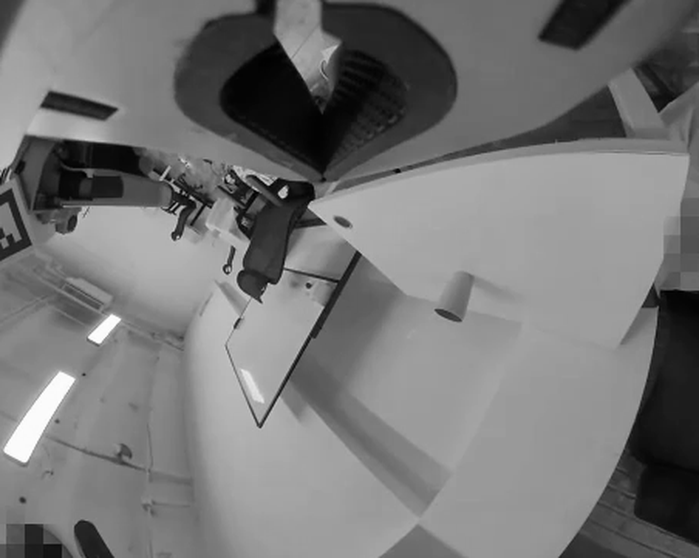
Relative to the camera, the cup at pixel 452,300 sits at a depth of 1.8 feet.
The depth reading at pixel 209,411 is 6.0 feet.
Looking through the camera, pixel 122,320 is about 10.5 feet away.
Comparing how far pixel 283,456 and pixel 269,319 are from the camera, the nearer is pixel 283,456.
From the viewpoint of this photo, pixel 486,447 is 1.8 feet away.
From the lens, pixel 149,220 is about 11.7 feet away.
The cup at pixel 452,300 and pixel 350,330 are 3.0 feet apart.
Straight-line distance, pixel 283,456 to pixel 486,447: 3.3 feet.
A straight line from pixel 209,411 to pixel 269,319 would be 4.4 feet long.
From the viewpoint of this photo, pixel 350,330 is 4.6 feet away.
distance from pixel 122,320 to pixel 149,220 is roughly 6.6 feet
